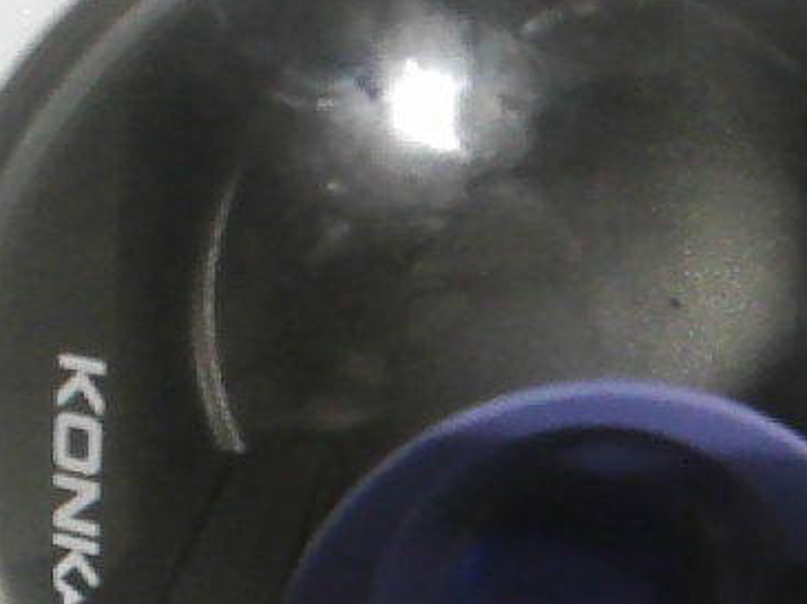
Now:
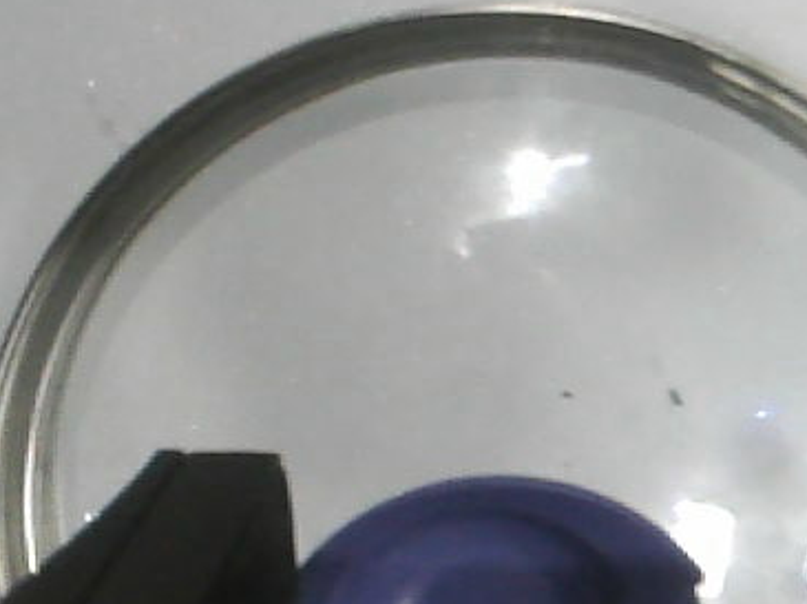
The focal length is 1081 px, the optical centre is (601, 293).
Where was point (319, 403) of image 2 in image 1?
out of view
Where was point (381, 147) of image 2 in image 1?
out of view
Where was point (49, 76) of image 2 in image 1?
out of view
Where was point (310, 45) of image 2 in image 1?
out of view
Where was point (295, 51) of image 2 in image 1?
out of view
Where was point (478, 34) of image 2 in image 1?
out of view
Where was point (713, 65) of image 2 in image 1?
out of view
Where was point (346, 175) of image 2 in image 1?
out of view
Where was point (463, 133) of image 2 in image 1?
out of view
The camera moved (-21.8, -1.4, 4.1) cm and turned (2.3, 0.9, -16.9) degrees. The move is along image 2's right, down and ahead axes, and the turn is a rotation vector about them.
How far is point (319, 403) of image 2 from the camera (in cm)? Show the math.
In image 1: out of view, so can't triangulate
Estimated depth ≈ 18.7 cm
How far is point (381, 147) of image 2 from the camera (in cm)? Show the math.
In image 1: out of view, so can't triangulate
Estimated depth ≈ 17.7 cm
